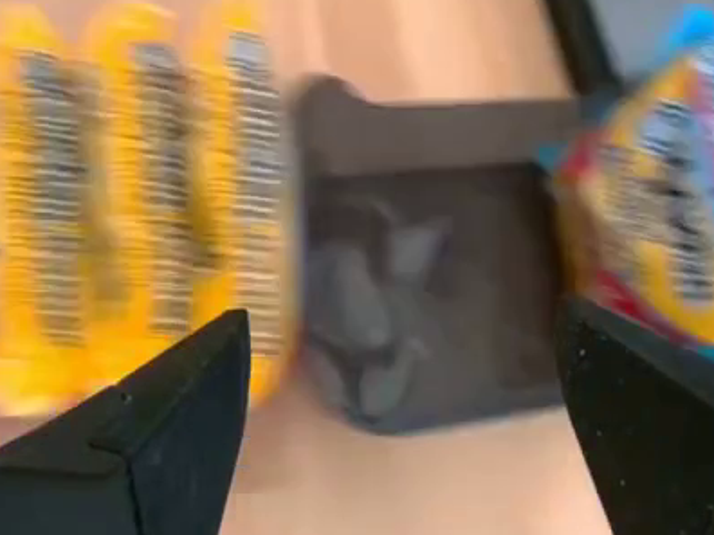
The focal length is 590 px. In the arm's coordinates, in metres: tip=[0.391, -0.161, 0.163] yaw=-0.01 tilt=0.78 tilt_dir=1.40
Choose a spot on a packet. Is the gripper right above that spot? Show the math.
Packet: at (691, 240)
Going straight down, the gripper lands at: (297, 431)
Gap right in the picture ≈ 0.138 m
Gap up in the picture ≈ 0.063 m
Picture right, in the arm's axes = (cos(yaw), sin(yaw)) = (cos(-0.01), sin(-0.01)) = (1.000, -0.010)
Picture up, in the arm's axes = (-sin(yaw), cos(yaw)) = (0.010, 1.000)
Move = gap right × picture right + gap up × picture up = 0.138 × (1.000, -0.010) + 0.063 × (0.010, 1.000) = (0.139, 0.062) m
Target = tip + move = (0.391, -0.161) + (0.139, 0.062) = (0.530, -0.099) m
Distance to move = √(0.139² + 0.062²) = 0.152 m
Lined up (within 0.02 m)? 0.152 ≥ 0.02, so no
